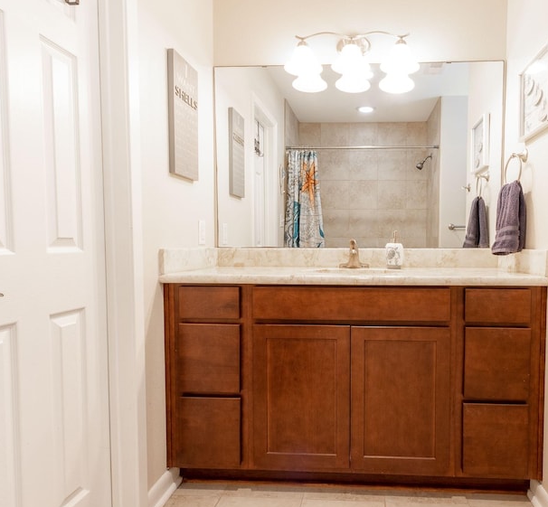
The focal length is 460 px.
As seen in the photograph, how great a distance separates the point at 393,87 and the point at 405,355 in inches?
54.7

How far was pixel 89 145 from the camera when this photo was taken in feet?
4.87

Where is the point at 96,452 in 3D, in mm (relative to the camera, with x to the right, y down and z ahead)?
(-594, 666, 1534)

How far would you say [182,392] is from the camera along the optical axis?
1.90m

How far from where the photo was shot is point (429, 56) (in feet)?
7.67

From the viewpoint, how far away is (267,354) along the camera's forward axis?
187 cm

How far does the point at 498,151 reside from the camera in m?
2.28

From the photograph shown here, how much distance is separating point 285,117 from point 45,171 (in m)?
1.45

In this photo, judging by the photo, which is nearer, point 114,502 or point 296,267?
point 114,502

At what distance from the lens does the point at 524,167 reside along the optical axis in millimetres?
2003

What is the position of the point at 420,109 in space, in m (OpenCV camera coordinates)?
(0.76, -0.75, 2.36)

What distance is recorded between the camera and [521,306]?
176 centimetres

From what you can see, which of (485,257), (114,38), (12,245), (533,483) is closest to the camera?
(12,245)

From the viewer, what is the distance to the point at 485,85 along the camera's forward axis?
7.54 ft

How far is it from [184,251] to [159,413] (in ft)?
2.23

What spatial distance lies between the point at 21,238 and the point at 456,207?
199cm

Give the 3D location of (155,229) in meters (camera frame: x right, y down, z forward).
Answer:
(-0.46, -0.09, 1.78)

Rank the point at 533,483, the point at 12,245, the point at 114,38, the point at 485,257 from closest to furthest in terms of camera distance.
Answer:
the point at 12,245 → the point at 114,38 → the point at 533,483 → the point at 485,257

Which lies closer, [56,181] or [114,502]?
[56,181]

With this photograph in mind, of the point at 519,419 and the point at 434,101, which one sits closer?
the point at 519,419

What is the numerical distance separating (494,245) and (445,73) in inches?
37.8

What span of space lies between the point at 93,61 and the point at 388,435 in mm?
1746

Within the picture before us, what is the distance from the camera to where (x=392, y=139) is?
2.38 metres
